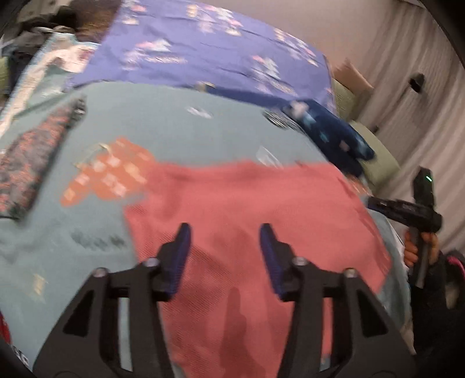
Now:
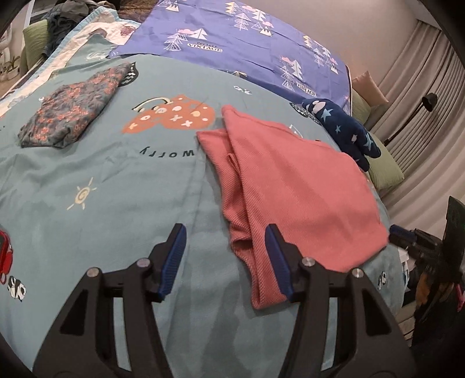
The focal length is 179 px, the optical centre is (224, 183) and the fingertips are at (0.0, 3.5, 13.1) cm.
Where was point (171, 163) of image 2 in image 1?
[100, 256]
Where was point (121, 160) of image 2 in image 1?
[59, 248]
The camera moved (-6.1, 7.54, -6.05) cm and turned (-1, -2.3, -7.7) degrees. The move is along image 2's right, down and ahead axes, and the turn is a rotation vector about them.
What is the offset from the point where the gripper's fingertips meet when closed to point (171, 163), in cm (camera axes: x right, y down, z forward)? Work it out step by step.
Same point in image 1: (100, 256)
Lens distortion: too large to triangulate
Estimated depth ≈ 19.8 cm
Right of the camera ≈ -6.1 cm
Down from the camera ≈ -2.3 cm
Offset = (right, down, depth) - fingertips = (-6.1, -2.3, 19.8) - (0.0, 3.5, 13.1) = (-6.1, -5.8, 6.7) cm
If I closed now, would that point be between the fingertips? no
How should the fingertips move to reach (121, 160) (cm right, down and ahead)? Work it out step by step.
Same point in image 1: (59, 248)
Lens distortion: too large to triangulate
Estimated depth ≈ 19.8 cm
Right of the camera ≈ -12.9 cm
Down from the camera ≈ -2.9 cm
Offset = (right, down, depth) - fingertips = (-12.9, -2.9, 19.8) - (0.0, 3.5, 13.1) = (-12.9, -6.4, 6.7) cm
If I closed now, would that point be between the fingertips? no
